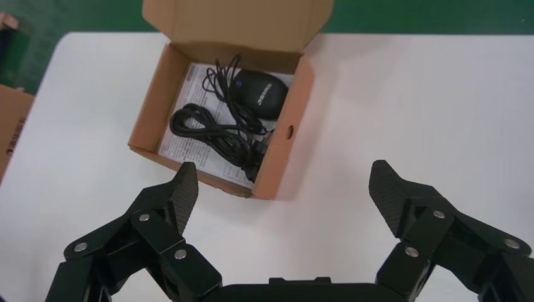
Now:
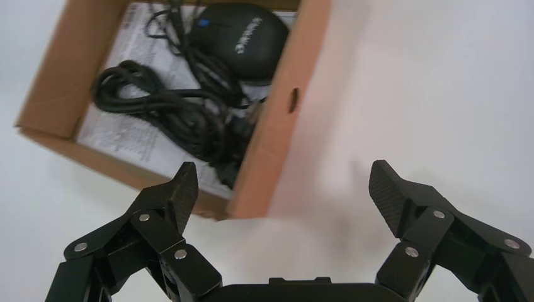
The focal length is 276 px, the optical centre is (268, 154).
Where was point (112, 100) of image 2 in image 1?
[182, 129]
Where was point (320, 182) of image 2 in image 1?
[306, 180]
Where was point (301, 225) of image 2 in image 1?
[295, 205]
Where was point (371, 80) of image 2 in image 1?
[336, 119]
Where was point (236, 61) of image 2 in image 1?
[257, 109]
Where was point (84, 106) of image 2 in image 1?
[162, 131]
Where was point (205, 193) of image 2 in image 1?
[240, 185]
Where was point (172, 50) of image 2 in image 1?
[218, 98]
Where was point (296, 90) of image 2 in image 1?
[292, 126]
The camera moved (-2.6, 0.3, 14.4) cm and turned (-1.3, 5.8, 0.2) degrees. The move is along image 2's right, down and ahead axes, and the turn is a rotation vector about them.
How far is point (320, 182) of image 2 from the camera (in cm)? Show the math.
Match in image 1: (306, 180)
Lens distortion: small
Without the rotation = (306, 180) rotated by (1.3, -5.8, -0.2) degrees = (278, 173)
Shift in x = 278 - 320 = -42 px
Pixels from centre = 278 - 268 = 10 px
Depth = (focal length * move right - pixels from centre * move ahead) / shift = (276 * (-2.6) - 10 * 14.4) / (-42) = (-717.6 - 144) / (-42) = -861.6 / (-42) = 20.5 cm
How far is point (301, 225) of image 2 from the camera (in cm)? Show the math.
Match in image 1: (295, 205)
Lens distortion: small
Without the rotation = (295, 205) rotated by (1.3, -5.8, -0.2) degrees = (267, 198)
Shift in x = 267 - 301 = -34 px
Pixels from centre = 267 - 268 = -1 px
Depth = (focal length * move right - pixels from centre * move ahead) / shift = (276 * (-2.6) - (-1) * 14.4) / (-34) = (-717.6 - (-14.4)) / (-34) = -703.2 / (-34) = 20.7 cm
